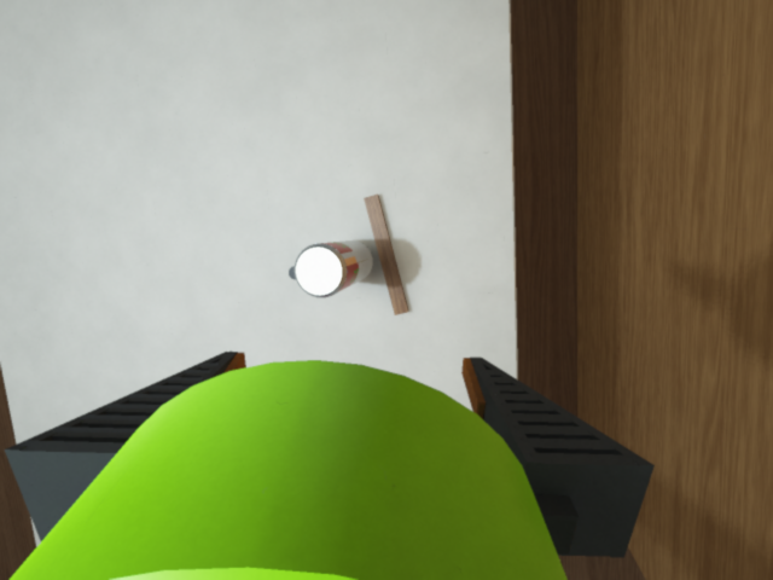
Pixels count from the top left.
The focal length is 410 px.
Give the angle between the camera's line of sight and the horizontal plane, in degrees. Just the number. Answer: 77
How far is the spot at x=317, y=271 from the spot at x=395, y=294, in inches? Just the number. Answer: 6
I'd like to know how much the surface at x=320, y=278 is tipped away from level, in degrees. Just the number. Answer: 0
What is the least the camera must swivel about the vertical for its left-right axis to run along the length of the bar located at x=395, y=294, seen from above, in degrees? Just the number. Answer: 75
